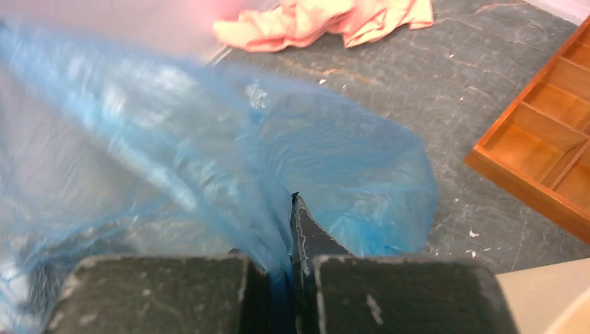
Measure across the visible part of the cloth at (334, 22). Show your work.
True span: about 39.7 cm
Edges: (214, 29), (432, 17)
Span in pixels = sqrt((432 - 214)^2 + (29 - 17)^2) = 218 px
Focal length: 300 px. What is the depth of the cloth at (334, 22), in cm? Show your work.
Depth = focal length * true span / span in pixels = 300 * 39.7 / 218 = 54.6 cm
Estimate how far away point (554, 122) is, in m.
0.36
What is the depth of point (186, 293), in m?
0.03
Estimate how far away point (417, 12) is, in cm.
49.7
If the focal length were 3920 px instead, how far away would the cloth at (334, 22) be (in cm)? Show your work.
Depth = focal length * true span / span in pixels = 3920 * 39.7 / 218 = 713.9 cm
